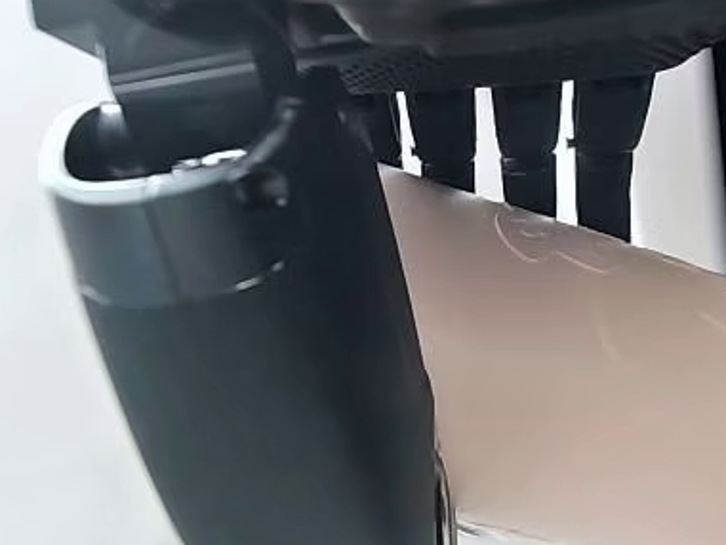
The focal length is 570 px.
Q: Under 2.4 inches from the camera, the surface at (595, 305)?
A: No
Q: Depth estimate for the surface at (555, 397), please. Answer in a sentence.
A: The camera is separated from the surface at (555, 397) by 4.1 inches.
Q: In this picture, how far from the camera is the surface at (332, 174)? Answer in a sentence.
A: The depth of the surface at (332, 174) is 2.4 inches.
